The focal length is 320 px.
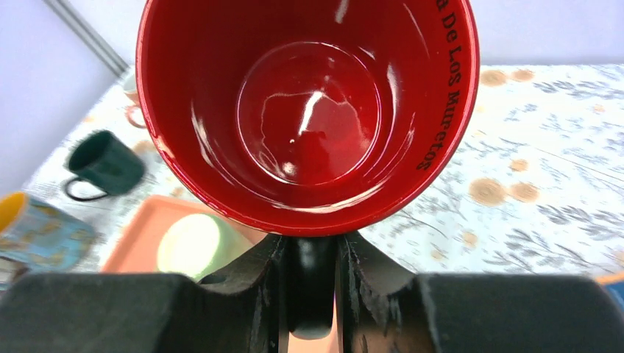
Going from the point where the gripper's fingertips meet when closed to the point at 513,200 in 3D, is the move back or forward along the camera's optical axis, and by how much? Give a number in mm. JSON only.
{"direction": "forward", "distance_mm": 221}

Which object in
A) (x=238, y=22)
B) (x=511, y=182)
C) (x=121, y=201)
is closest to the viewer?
(x=238, y=22)

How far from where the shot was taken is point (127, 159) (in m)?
0.54

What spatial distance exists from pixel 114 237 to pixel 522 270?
0.57m

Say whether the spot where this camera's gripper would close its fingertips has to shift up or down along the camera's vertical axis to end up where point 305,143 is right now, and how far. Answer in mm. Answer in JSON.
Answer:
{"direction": "up", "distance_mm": 35}

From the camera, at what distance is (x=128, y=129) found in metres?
0.67

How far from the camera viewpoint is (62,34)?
2.395 feet

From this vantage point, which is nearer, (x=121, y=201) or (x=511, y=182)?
(x=511, y=182)

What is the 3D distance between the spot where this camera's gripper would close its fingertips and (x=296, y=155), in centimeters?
3.1

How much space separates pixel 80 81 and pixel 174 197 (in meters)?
0.51

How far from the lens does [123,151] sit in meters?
0.53

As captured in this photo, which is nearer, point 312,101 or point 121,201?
point 312,101

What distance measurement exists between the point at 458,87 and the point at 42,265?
604 millimetres

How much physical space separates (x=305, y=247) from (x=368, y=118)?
6.8 cm

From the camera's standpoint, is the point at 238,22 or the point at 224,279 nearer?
the point at 224,279

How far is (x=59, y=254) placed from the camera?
47.3 centimetres

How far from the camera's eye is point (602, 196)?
345 mm

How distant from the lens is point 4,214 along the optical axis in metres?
0.45

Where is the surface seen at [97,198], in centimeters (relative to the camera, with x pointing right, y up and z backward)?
(-37.7, -3.1, -54.7)

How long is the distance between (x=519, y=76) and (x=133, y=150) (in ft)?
2.25

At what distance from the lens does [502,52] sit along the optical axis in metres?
0.48

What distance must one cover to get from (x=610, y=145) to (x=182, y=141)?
0.48 metres

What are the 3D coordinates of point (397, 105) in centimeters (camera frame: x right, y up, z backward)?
(3.6, 3.2, -13.8)

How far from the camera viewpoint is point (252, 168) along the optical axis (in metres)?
0.14

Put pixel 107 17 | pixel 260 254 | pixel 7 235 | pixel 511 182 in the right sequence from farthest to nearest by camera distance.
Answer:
pixel 107 17, pixel 7 235, pixel 511 182, pixel 260 254

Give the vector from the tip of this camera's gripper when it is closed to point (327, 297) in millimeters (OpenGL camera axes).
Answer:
(5, -27, 27)

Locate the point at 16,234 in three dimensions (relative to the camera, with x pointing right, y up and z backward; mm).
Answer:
(-402, -74, -424)
